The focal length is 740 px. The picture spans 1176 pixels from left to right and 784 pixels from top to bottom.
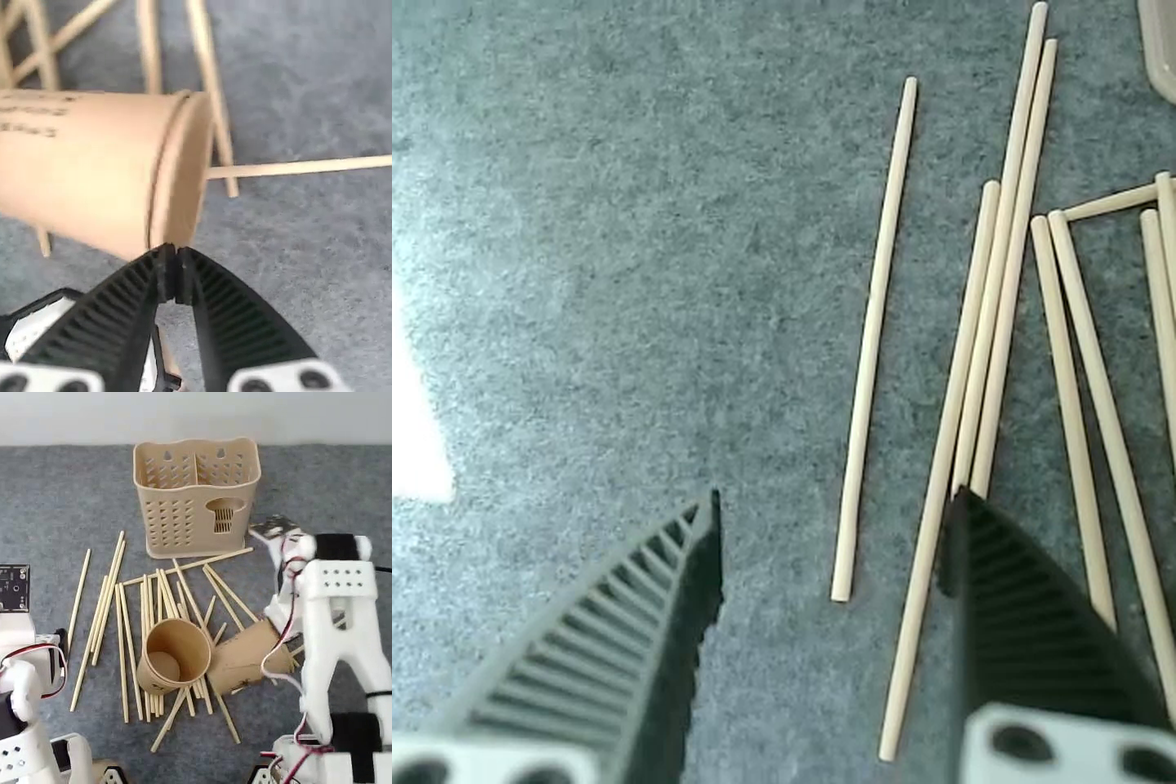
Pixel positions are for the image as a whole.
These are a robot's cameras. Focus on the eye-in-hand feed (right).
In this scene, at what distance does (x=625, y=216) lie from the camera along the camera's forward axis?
0.29 m

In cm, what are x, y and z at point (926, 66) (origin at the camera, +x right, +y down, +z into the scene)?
(5.5, -12.5, 28.4)

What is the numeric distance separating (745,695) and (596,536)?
7.3 cm

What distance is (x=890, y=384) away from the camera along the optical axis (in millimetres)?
252

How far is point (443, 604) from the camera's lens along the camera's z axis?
0.26 meters

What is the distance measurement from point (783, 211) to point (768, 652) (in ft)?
0.51

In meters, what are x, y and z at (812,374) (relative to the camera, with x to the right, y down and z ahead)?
(0.010, -0.006, 0.258)

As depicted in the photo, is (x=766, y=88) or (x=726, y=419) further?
(x=766, y=88)

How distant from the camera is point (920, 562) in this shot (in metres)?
0.23

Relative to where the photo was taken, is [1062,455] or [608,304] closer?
[1062,455]

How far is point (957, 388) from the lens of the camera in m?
0.24

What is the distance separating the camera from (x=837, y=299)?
26.4 cm

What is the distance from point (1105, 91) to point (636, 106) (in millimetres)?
179

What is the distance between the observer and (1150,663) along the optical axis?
21.6cm

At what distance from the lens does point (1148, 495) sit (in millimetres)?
229

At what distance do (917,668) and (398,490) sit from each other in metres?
0.19

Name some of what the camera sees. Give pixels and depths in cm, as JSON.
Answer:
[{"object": "single chopstick", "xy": [875, 343], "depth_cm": 25.5}]
